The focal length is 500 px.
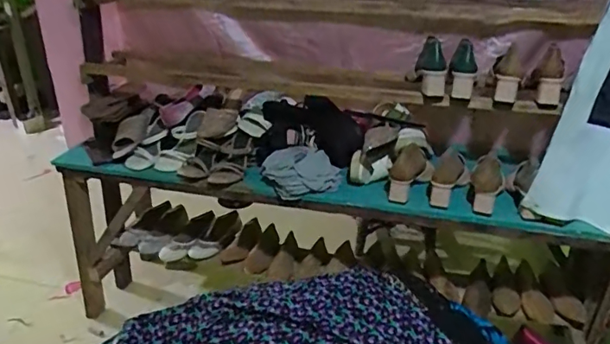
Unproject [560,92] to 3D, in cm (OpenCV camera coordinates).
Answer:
(60.8, -19.0, 119.5)

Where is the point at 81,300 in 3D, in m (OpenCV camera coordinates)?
(-0.824, 0.473, 1.848)

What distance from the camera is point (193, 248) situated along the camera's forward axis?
168.1cm

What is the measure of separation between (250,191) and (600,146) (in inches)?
33.56

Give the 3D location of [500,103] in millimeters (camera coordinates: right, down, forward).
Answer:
(474, -166, 1214)

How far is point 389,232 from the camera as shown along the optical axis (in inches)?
84.52

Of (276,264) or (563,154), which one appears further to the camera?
(276,264)

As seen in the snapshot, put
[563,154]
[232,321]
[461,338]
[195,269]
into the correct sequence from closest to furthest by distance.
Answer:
[232,321]
[461,338]
[563,154]
[195,269]

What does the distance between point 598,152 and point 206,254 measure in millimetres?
1202

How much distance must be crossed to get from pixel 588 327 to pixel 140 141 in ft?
4.554

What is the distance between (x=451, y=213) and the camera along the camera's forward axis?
1.230m

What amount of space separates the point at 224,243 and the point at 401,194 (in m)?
0.759

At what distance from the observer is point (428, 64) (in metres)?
1.250

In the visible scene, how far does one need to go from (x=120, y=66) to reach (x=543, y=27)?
1.290 m

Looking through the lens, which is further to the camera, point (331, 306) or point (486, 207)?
point (486, 207)

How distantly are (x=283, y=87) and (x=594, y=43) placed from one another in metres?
0.846

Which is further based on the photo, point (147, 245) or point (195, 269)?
point (195, 269)

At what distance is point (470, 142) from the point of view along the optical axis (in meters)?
1.795

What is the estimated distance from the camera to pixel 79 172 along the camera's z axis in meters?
1.505

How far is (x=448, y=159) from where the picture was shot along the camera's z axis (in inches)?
49.19

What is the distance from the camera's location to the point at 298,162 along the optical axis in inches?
52.84

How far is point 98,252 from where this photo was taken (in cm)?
168.5

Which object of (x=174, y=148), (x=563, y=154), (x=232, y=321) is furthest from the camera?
(x=174, y=148)
